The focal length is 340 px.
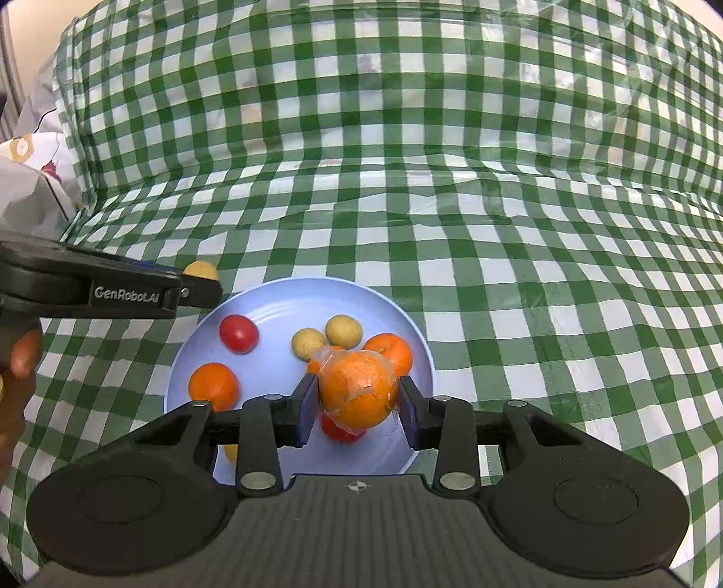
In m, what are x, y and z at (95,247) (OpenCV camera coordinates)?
(-0.394, -0.082, 0.386)

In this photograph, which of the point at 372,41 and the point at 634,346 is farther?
the point at 372,41

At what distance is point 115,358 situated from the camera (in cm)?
27.1

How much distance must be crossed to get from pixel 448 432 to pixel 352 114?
0.48 meters

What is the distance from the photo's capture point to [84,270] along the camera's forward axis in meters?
0.08

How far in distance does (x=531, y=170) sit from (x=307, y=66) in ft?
1.22

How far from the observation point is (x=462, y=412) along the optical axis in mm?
87

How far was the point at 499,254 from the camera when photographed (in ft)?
1.06

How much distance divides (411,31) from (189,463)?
20.85 inches

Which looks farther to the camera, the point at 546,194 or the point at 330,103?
the point at 330,103

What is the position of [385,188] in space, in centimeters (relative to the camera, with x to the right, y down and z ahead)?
(3.4, -14.3, 40.8)

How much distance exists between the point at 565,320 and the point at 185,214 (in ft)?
1.59

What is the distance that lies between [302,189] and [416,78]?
23.5 centimetres

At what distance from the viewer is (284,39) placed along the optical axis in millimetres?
368

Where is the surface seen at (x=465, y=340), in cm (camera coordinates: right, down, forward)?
(9.0, 3.2, 27.3)

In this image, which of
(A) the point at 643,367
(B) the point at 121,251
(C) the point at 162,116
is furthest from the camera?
(C) the point at 162,116

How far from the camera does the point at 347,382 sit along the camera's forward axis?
0.13 metres

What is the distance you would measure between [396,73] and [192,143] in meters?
0.34

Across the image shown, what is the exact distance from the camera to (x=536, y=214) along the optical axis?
37.6cm

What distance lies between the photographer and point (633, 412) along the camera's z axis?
198mm

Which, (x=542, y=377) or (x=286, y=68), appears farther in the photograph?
(x=286, y=68)

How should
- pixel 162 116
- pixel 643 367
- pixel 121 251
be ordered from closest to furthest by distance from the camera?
1. pixel 643 367
2. pixel 121 251
3. pixel 162 116

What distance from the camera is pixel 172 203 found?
0.44m
